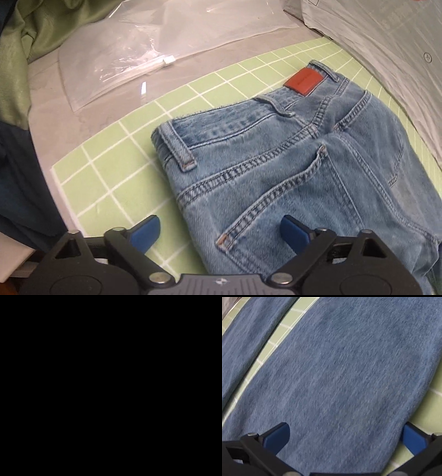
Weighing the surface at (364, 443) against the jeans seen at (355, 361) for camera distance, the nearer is the surface at (364, 443).
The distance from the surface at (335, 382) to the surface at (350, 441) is 69 mm.
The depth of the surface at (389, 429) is 150 mm.
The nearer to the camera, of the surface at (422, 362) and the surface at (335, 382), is the surface at (422, 362).
